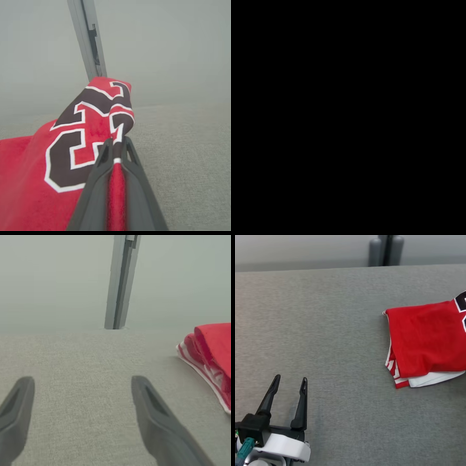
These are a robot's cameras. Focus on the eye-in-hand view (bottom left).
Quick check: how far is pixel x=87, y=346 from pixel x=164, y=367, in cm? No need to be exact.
11
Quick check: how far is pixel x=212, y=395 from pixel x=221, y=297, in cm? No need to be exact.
61
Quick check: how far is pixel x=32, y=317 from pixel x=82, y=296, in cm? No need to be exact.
15
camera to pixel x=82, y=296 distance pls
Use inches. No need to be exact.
27
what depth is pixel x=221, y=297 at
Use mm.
808
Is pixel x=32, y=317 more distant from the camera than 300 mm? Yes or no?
yes
